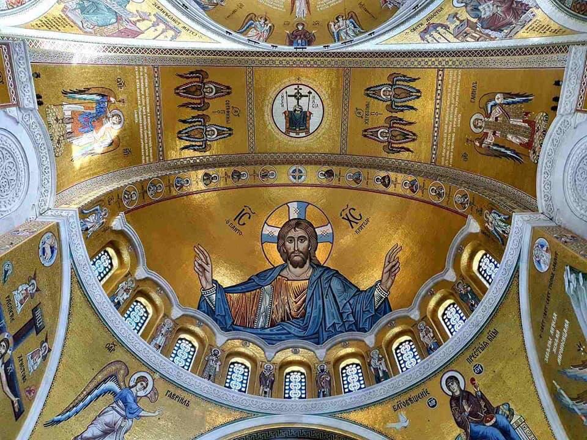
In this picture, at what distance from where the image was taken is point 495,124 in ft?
41.9

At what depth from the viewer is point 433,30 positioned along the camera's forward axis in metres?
12.6

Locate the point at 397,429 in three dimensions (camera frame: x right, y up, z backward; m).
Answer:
(2.87, -5.79, -13.70)

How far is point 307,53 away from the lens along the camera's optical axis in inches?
543

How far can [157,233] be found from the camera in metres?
14.9

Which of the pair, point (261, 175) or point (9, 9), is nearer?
point (9, 9)

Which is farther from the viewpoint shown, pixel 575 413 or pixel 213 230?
pixel 213 230

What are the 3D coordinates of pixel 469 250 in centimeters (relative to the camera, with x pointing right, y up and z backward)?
(498, -86, -1407)

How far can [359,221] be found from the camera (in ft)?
51.8

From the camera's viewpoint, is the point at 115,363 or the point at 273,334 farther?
the point at 273,334

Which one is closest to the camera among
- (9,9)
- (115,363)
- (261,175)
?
(9,9)

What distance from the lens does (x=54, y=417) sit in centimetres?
1144

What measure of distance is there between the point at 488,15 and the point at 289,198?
25.0 ft

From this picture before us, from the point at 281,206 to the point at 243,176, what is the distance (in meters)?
1.59

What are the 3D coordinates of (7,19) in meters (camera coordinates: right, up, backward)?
(-5.55, 3.89, -9.65)

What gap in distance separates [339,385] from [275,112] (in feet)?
27.9

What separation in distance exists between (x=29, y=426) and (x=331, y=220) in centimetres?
976

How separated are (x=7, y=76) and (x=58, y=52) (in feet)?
5.50

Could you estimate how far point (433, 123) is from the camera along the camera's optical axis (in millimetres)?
14070

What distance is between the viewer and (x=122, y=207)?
13.7m

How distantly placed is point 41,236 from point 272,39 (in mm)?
7912

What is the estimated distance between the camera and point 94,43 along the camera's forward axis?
38.9ft

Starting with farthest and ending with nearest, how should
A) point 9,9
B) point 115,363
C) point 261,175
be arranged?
1. point 261,175
2. point 115,363
3. point 9,9
